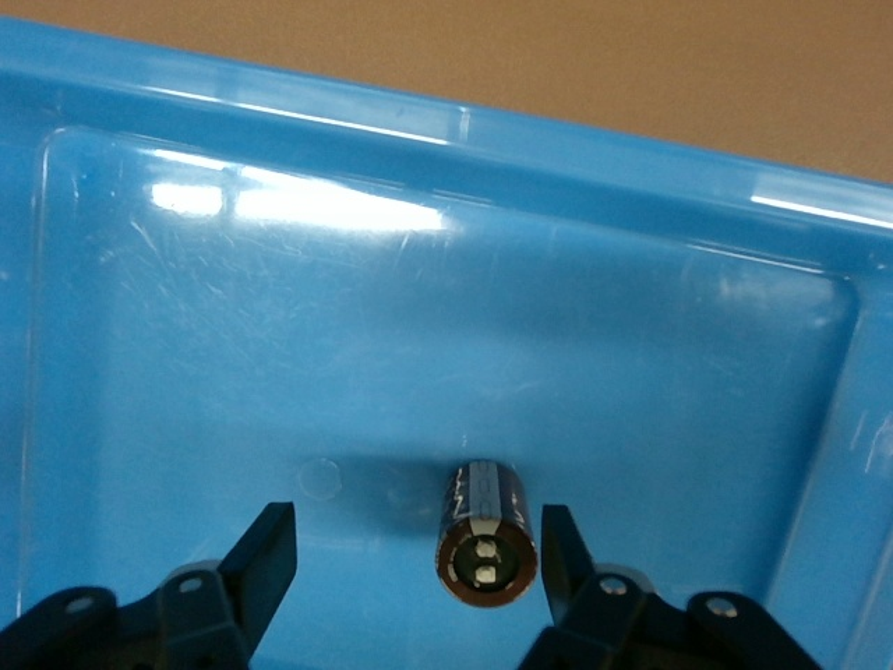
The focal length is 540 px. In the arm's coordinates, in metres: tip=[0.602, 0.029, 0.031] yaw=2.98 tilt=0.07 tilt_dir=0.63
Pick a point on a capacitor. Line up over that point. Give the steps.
Capacitor: at (484, 559)
Going straight down, the gripper lands at: (427, 497)
Gap right in the image ≈ 0.021 m
Gap up in the image ≈ 0.004 m
Image right, in the arm's axes = (cos(yaw), sin(yaw)) = (cos(2.98), sin(2.98)) = (-0.987, 0.161)
Image up, in the arm's axes = (-sin(yaw), cos(yaw)) = (-0.161, -0.987)
Move = gap right × image right + gap up × image up = 0.021 × (-0.987, 0.161) + 0.004 × (-0.161, -0.987) = (-0.021, -0.001) m
New position = tip + move = (0.602, 0.029) + (-0.021, -0.001) = (0.581, 0.028) m
Length of the move = √((-0.021)² + (-0.001)²) = 0.021 m
Lined up already (within 0.02 m)? 0.021 ≥ 0.02, so no
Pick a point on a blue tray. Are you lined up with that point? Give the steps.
Blue tray: at (311, 292)
Going straight down, the gripper lands at: (427, 497)
Gap right in the image ≈ -0.038 m
Gap up in the image ≈ 0.076 m
Image right, in the arm's axes = (cos(yaw), sin(yaw)) = (cos(2.98), sin(2.98)) = (-0.987, 0.161)
Image up, in the arm's axes = (-sin(yaw), cos(yaw)) = (-0.161, -0.987)
Move = gap right × image right + gap up × image up = -0.038 × (-0.987, 0.161) + 0.076 × (-0.161, -0.987) = (0.025, -0.081) m
New position = tip + move = (0.602, 0.029) + (0.025, -0.081) = (0.627, -0.052) m
Length of the move = √(0.025² + (-0.081)²) = 0.085 m
Lined up (within 0.02 m)? 0.085 ≥ 0.02, so no
